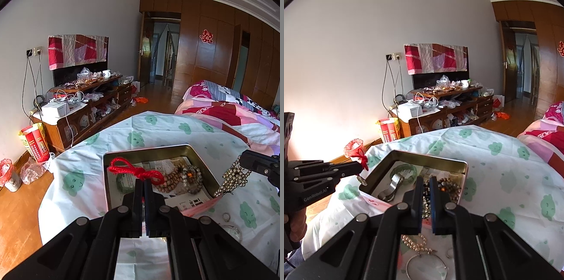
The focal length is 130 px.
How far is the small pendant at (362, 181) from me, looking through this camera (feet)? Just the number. 0.7
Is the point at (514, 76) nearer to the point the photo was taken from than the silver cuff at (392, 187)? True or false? False.
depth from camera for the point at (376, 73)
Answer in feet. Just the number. 4.0
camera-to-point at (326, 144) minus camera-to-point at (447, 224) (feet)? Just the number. 3.8
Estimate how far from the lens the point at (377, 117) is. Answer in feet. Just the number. 4.7
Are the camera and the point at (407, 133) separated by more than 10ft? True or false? False.
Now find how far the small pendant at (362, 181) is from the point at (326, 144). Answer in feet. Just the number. 4.7
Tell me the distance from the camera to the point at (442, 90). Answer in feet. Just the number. 4.4
